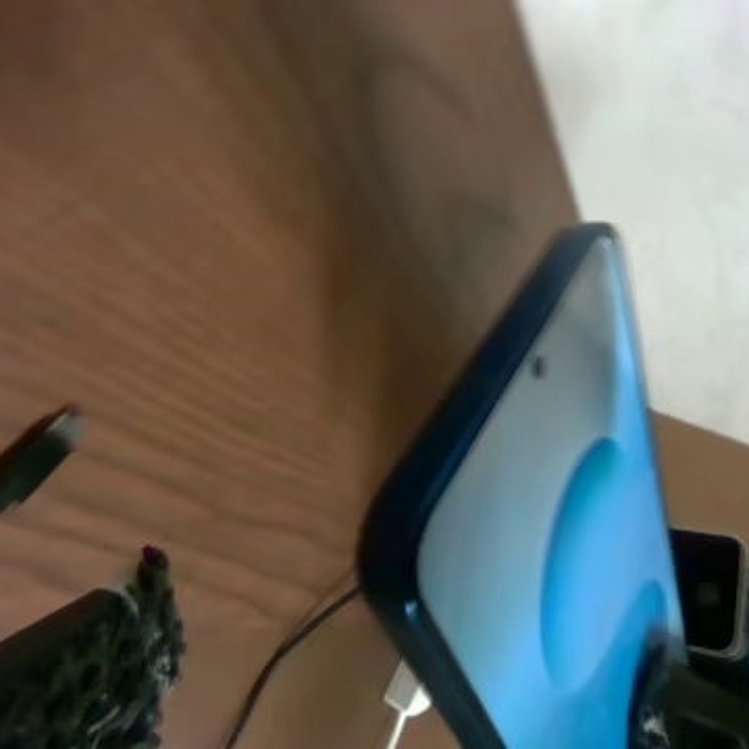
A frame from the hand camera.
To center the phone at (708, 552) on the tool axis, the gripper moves 8.4 cm to the right and 9.2 cm down.
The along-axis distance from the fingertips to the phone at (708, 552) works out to 11.9 cm.
